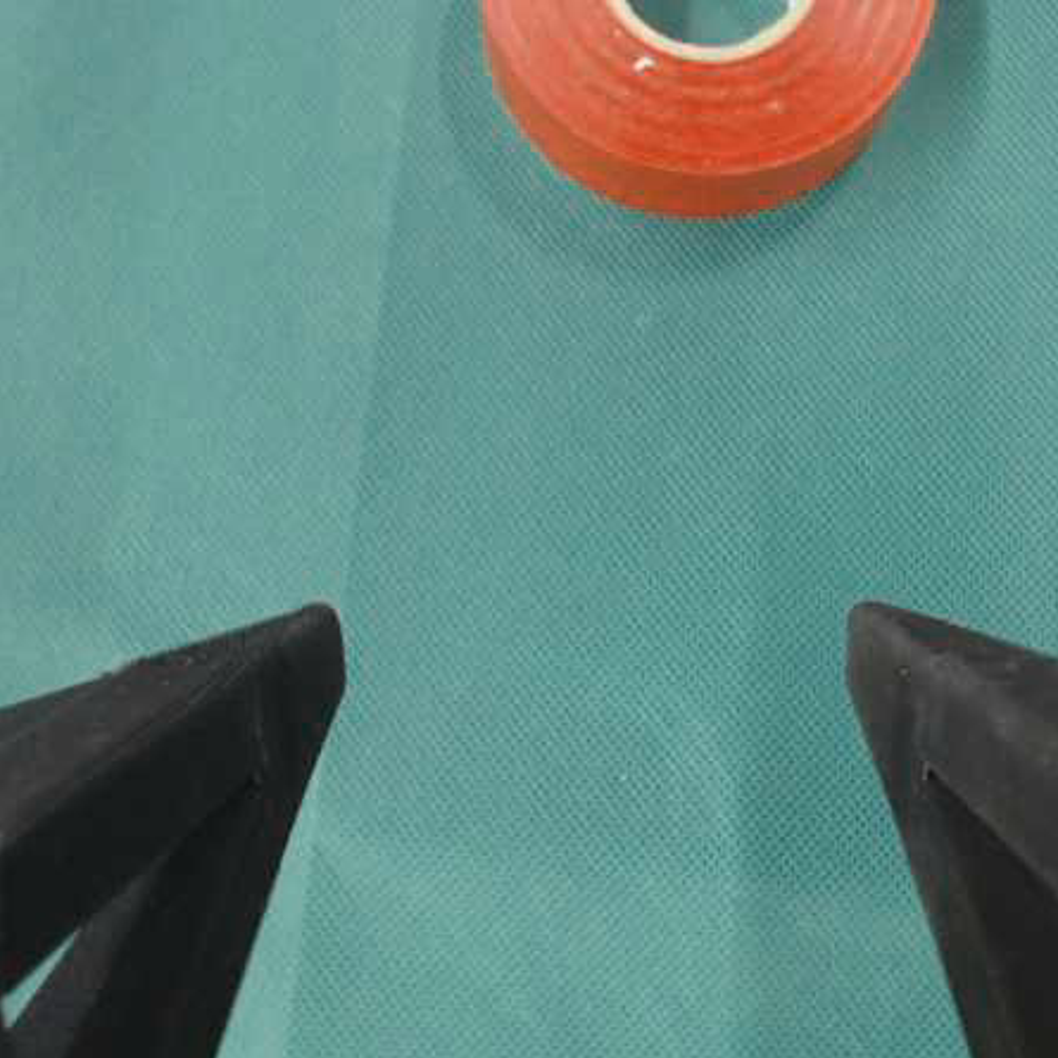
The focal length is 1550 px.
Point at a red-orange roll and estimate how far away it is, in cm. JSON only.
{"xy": [704, 84], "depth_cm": 24.3}
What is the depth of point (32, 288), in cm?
25.5
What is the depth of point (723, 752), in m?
0.247
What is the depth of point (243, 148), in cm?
25.9
